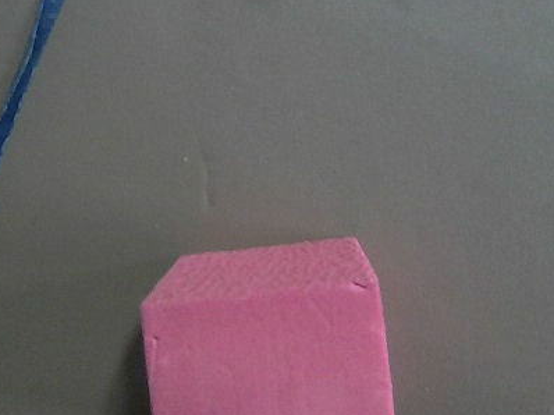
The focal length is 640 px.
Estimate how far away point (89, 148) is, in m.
0.22
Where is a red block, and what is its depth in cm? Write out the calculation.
Position in the image: (266, 350)
Edges: (148, 369), (386, 344)
Size in the image = sqrt((386 - 148)^2 + (369 - 344)^2) = 239 px
Actual size: about 5.9 cm
Depth = focal length * actual size / size in the image = 640 * 5.9 / 239 = 15.8 cm
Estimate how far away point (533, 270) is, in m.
0.21
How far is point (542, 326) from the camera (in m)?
0.21
